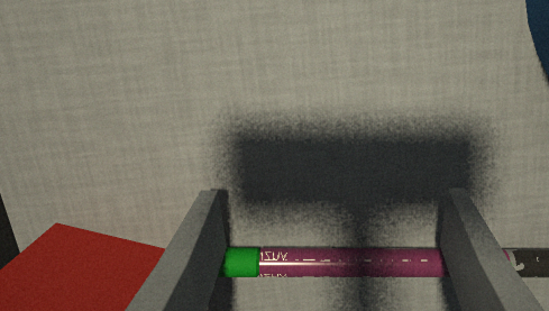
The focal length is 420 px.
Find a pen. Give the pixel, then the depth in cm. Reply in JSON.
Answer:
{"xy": [412, 263], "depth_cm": 12.8}

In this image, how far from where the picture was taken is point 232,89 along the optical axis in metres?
0.122

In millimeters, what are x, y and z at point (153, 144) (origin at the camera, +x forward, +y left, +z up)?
(130, 35, 4)

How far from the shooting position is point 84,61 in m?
0.123

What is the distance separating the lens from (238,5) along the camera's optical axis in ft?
0.374

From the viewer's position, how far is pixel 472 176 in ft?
0.411

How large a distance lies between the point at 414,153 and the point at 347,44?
39 millimetres

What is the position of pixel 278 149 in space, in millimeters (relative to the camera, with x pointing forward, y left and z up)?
(127, -2, 2)

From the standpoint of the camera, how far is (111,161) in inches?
5.22

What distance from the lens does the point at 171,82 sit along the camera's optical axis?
0.403 feet

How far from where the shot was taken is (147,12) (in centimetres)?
11.7

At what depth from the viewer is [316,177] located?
0.425 feet
